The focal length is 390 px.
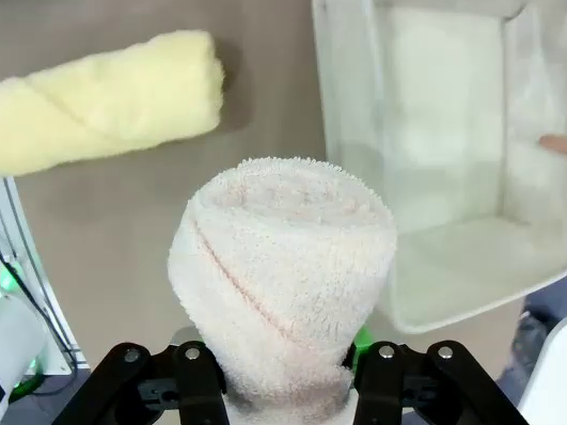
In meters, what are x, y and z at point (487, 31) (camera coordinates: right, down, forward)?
(0.205, -0.183, 0.324)

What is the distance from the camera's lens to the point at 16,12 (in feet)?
0.874

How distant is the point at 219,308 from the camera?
10.0cm

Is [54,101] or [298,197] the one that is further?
[54,101]

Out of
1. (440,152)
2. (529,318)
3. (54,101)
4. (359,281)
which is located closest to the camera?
(359,281)

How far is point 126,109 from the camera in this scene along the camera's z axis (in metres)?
0.252

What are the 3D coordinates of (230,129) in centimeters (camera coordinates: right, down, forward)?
(-4.8, -7.4, 33.9)

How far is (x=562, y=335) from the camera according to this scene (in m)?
0.545

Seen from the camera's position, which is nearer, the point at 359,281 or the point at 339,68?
the point at 359,281

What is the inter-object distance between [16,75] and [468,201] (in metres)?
0.483

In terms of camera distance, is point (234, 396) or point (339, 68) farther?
point (339, 68)

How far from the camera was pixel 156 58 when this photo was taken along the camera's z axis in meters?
0.250

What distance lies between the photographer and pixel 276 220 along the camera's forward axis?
9.9 centimetres

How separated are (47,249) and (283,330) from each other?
36.1 centimetres

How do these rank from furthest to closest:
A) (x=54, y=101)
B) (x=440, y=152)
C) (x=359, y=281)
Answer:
(x=440, y=152), (x=54, y=101), (x=359, y=281)

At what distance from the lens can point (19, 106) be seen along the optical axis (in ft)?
0.797

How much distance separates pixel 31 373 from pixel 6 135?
1.663ft

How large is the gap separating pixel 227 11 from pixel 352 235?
0.277 metres

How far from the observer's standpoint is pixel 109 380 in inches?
3.50

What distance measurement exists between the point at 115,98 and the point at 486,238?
37.1 cm

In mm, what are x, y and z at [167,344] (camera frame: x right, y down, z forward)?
(-135, 152, 418)

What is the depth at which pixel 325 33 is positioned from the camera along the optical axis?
30.6 centimetres
